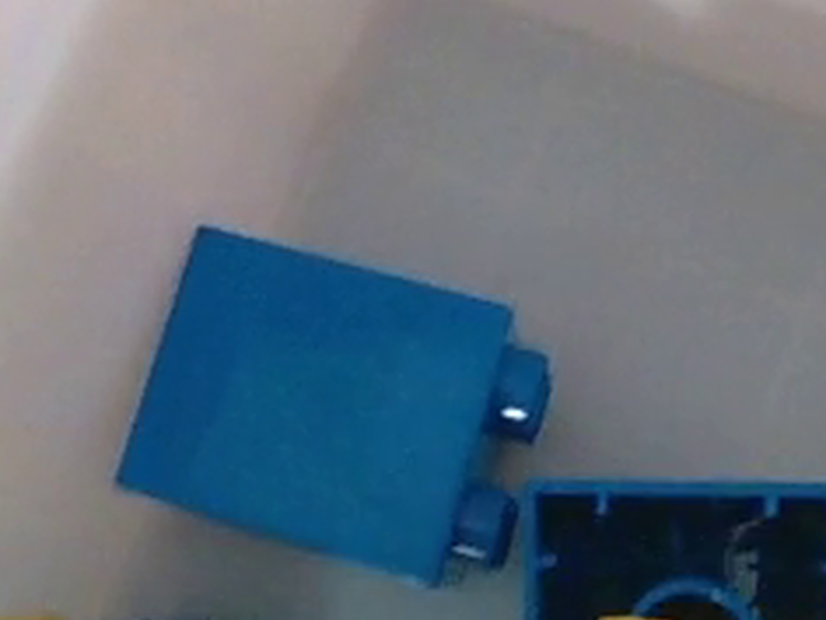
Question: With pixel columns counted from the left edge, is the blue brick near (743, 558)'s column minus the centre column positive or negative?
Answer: positive

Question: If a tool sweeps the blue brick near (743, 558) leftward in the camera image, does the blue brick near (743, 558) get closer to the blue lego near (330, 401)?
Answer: yes

